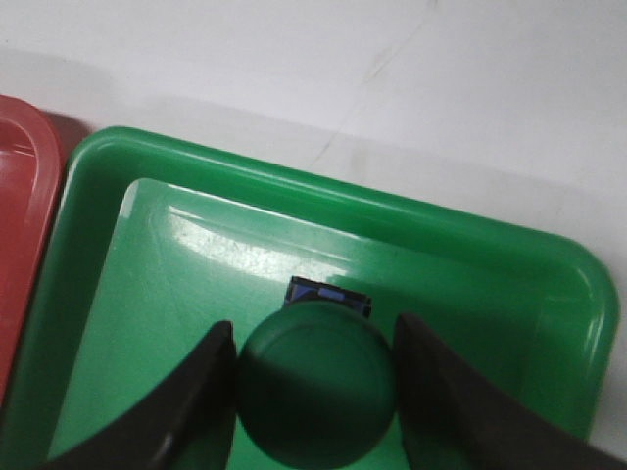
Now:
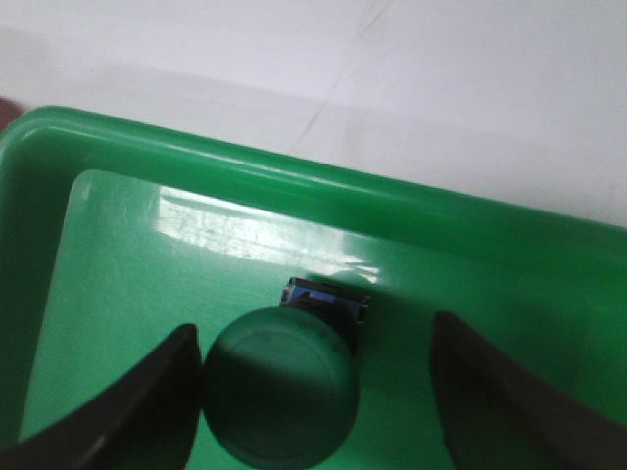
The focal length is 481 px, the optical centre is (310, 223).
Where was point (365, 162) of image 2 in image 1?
[367, 180]
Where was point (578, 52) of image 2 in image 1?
[535, 102]
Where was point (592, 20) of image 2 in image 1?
[546, 78]
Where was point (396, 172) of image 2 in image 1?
[391, 190]
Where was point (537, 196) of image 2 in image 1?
[501, 212]
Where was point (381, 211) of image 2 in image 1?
[379, 218]
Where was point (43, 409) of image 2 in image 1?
[90, 376]
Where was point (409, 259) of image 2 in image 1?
[399, 259]
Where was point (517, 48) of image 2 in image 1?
[488, 97]
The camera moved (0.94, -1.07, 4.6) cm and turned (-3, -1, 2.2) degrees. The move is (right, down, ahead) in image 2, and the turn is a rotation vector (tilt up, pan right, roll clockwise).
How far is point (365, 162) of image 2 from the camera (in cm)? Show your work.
Same point in image 1: (367, 180)
Lens distortion: small
Without the rotation = (367, 180) rotated by (3, 1, -2.2) degrees = (374, 152)
Disparity in y = 152 - 162 = -10 px
Pixels from centre = 152 - 223 = -71 px
Depth = (focal length * move down - pixels from centre * move ahead) / disparity = (481 * (-1.07) - (-71) * 4.6) / (-10) = (-514.67 - (-326.6)) / (-10) = -188.07 / (-10) = 18.8 cm
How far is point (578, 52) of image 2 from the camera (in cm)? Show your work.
Same point in image 1: (535, 102)
Lens distortion: small
Without the rotation = (535, 102) rotated by (3, 1, -2.2) degrees = (543, 65)
Disparity in x = 543 - 578 = -35 px
Pixels from centre = 543 - 310 = 233 px
Depth = (focal length * move right - pixels from centre * move ahead) / disparity = (481 * 0.94 - 233 * 4.6) / (-35) = (452.14 - 1071.8) / (-35) = -619.66 / (-35) = 17.7 cm
